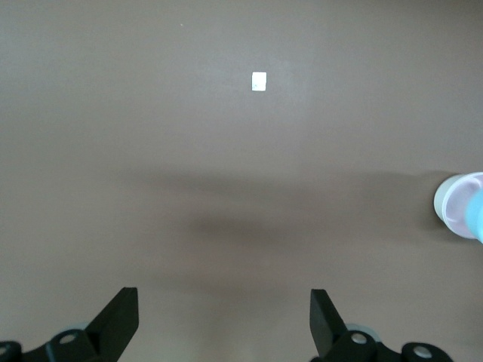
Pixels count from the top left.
Prompt: In a straight line, how far is the small white tag near [259, 81] from the fingertips? Roughly is fine.
Response: Around 43cm, I'd say.

